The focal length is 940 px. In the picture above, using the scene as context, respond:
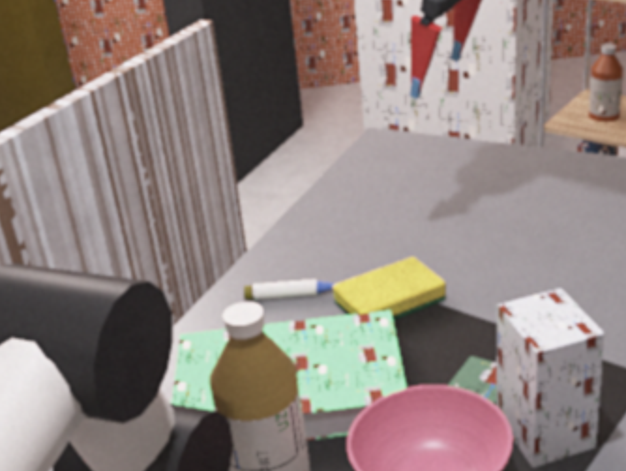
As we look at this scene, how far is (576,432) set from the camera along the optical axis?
2.686 feet

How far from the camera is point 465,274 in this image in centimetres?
111.3

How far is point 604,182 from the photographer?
1284 millimetres

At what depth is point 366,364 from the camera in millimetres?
928

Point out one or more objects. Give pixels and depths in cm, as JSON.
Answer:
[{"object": "bowl", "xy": [430, 447], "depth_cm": 85.6}, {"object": "bottle", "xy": [261, 421], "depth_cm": 75.0}, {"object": "marker", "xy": [285, 289], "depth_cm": 109.9}, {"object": "box", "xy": [548, 376], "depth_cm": 77.6}]

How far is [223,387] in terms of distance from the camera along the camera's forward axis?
2.450 feet

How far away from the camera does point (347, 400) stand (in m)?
0.884
